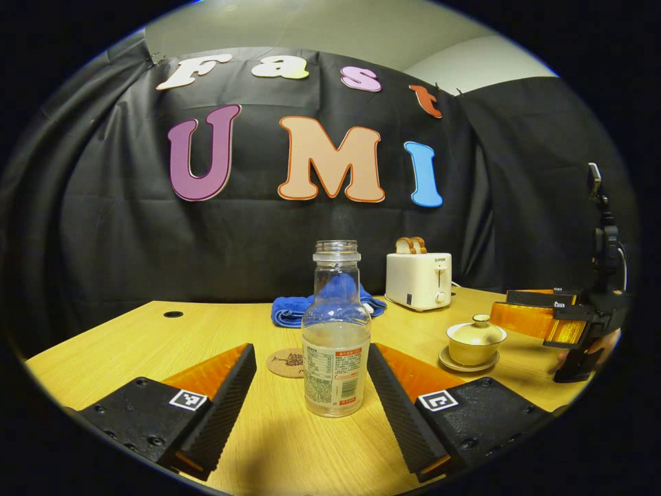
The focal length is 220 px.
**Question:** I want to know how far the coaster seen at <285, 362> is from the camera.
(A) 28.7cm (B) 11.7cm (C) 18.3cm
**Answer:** A

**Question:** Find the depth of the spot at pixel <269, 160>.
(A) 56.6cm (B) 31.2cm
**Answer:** A

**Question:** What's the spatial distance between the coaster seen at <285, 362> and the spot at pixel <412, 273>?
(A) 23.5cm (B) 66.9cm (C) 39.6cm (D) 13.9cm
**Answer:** C

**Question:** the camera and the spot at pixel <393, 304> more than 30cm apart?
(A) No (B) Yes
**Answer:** B

